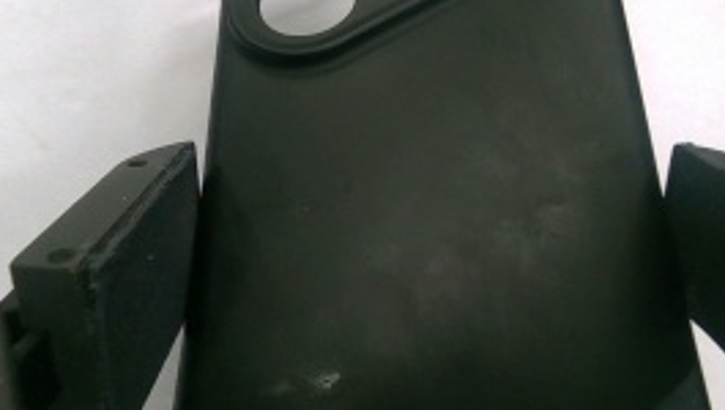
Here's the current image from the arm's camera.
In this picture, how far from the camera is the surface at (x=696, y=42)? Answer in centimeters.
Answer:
19.8 cm
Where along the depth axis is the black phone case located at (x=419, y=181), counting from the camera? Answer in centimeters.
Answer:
9.5 cm
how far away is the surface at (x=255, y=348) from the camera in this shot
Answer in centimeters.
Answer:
8.8 cm
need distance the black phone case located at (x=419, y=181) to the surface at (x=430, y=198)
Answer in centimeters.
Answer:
0.3 cm
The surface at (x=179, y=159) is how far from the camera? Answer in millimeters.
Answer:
91 mm
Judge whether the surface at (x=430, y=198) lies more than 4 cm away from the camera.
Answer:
yes
